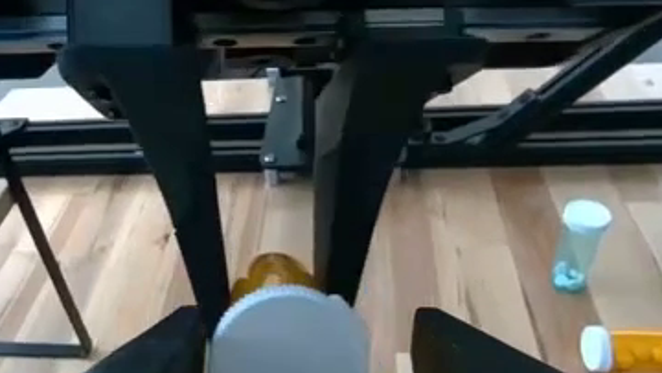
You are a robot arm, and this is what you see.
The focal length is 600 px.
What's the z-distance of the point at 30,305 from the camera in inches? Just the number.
16.4
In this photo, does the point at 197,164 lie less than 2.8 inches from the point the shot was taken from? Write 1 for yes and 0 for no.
0
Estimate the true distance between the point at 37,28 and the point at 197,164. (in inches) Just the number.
1.6
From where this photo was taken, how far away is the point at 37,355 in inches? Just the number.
14.9
